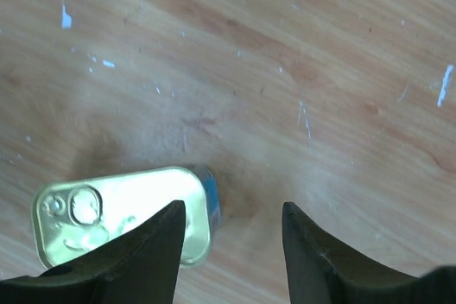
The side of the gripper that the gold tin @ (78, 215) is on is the left.
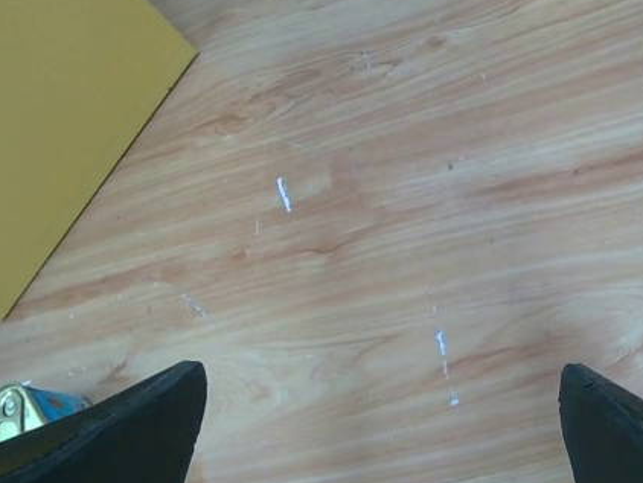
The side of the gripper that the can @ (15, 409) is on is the left.
